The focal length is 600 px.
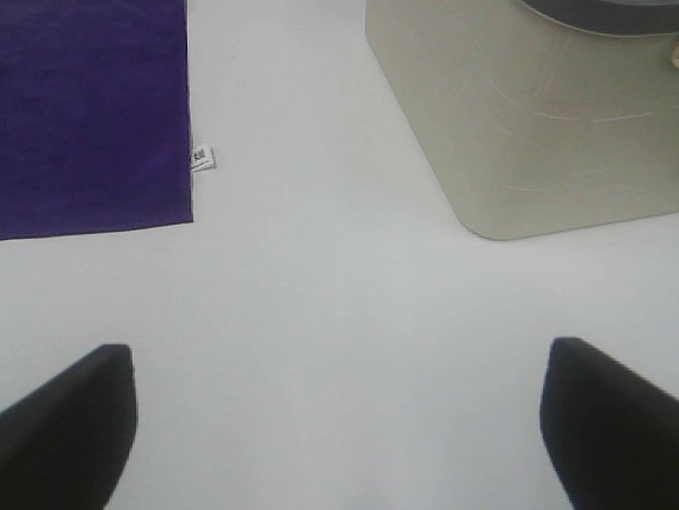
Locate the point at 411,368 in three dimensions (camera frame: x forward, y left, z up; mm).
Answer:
(385, -46, -72)

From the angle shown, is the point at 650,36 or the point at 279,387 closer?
the point at 650,36

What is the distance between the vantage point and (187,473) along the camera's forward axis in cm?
33.6

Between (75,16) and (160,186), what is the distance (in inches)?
9.60

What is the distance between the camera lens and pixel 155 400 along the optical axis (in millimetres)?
359

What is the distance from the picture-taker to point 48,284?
1.322 feet

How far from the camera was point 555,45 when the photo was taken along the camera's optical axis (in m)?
0.31

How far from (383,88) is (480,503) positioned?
367 mm

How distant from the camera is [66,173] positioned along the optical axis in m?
0.46

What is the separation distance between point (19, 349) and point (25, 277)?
5.5 centimetres

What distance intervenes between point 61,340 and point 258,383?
0.13 meters

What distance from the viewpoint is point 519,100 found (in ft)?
1.13

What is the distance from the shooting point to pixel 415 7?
1.467 feet

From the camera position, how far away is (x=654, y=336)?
41.6 centimetres

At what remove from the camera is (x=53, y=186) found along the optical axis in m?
0.45

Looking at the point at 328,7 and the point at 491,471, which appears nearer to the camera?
the point at 491,471

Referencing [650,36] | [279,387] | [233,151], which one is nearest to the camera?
[650,36]

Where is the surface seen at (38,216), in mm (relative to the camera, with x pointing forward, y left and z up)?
(431, 216, 28)

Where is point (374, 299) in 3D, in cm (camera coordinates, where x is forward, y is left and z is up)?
(41.5, -2.4, -3.1)

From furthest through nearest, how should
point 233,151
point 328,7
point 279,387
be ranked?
point 328,7 → point 233,151 → point 279,387

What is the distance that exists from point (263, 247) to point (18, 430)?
0.35 m

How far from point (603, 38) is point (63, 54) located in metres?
0.46

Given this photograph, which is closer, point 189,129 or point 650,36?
point 650,36
